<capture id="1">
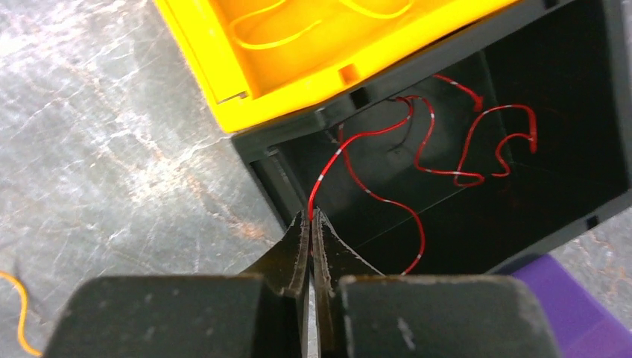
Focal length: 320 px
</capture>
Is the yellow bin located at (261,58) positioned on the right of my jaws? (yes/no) no
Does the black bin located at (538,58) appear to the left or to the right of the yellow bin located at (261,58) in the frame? right
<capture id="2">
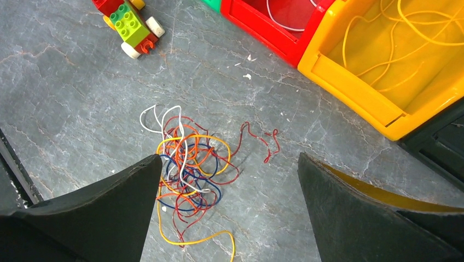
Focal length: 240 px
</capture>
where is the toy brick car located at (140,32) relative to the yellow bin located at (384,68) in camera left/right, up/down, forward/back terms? left: 286 millimetres, then up: 62 millimetres, then forward: 56 millimetres
